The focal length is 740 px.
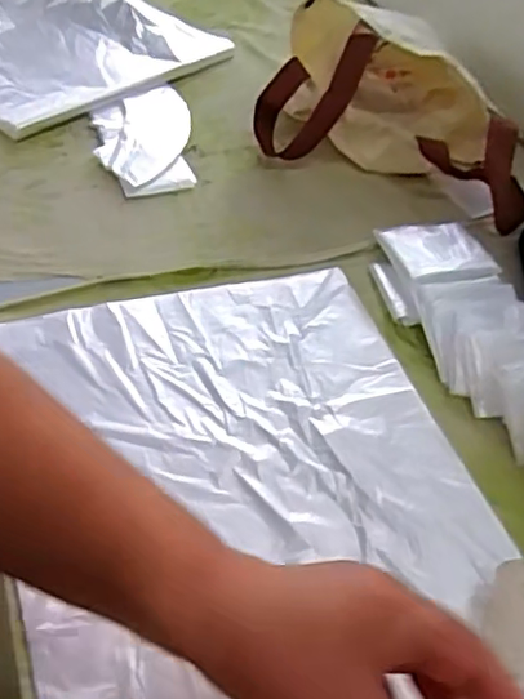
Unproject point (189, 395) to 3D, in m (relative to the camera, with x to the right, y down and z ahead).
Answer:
(-0.055, 0.034, 0.535)

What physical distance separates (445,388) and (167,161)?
1.092 feet

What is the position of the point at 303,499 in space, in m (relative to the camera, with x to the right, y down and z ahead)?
(0.025, 0.099, 0.498)

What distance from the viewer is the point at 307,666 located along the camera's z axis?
11.21 inches

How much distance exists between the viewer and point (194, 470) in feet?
1.623

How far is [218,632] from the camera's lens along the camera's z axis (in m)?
0.293

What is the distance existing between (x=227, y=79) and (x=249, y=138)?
0.420ft

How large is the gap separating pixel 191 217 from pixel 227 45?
32.0cm

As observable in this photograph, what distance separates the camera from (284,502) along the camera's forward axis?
49.3 cm

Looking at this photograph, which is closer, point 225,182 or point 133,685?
point 133,685

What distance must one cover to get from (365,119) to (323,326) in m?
0.221

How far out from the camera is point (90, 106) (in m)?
0.741

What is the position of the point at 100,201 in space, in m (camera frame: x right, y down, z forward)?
(-0.149, -0.134, 0.661)

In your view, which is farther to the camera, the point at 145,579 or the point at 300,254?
the point at 300,254

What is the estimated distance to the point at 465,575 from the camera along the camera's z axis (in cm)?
48.4

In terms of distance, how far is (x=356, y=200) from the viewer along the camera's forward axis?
0.723 m

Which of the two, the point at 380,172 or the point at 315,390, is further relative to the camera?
the point at 380,172

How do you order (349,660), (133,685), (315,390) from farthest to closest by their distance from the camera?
(315,390) → (133,685) → (349,660)

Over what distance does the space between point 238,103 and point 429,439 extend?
0.440 metres

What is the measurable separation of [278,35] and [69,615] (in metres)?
0.763

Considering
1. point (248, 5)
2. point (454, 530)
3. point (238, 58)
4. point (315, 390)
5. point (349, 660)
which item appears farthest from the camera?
point (248, 5)

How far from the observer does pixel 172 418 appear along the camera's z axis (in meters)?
0.518

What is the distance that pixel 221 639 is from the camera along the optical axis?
293 millimetres
